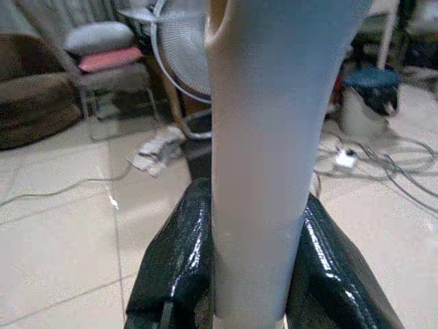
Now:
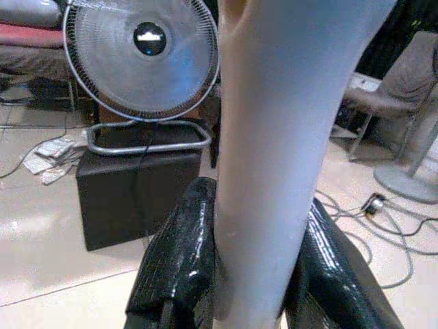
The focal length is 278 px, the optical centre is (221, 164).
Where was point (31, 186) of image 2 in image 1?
[143, 180]
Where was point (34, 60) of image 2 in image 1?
[120, 78]
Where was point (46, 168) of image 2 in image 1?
[151, 165]
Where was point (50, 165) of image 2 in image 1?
[153, 162]
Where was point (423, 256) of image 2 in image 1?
out of view
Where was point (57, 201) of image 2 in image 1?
[167, 188]
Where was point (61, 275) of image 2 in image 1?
hidden
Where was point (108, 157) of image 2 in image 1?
[206, 140]
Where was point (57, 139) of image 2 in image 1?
[152, 139]
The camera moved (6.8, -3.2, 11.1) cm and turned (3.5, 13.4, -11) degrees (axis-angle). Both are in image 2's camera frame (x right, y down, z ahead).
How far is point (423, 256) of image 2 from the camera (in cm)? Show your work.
Match in image 1: out of view, so can't triangulate
Depth ≈ 109.5 cm
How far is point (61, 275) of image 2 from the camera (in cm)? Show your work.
Match in image 1: hidden, so can't triangulate
Depth ≈ 78.2 cm
